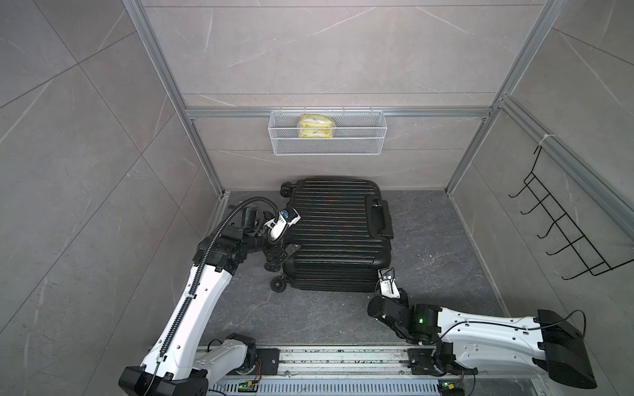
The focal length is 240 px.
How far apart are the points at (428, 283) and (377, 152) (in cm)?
54.7
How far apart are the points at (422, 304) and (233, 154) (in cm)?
97.4
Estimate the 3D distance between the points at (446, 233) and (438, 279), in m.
0.240
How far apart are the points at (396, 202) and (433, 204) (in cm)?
18.3
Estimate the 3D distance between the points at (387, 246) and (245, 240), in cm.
46.4
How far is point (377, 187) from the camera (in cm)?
96.8
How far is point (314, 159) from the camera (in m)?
1.133
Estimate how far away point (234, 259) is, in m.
0.474
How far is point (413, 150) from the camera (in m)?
1.085
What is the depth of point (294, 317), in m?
0.841
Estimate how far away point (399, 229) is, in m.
1.080
